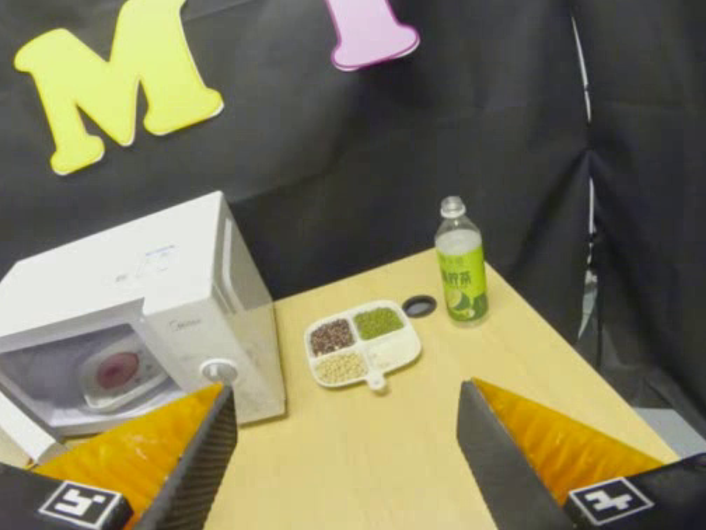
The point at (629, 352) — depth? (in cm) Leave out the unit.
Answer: 102.8
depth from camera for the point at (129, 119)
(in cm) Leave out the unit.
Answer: 67.9
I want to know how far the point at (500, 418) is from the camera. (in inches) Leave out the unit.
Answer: 4.6
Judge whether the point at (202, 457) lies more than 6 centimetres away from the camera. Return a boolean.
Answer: true
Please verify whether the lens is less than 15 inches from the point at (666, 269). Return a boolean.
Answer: false
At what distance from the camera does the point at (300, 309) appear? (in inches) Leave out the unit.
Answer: 29.6
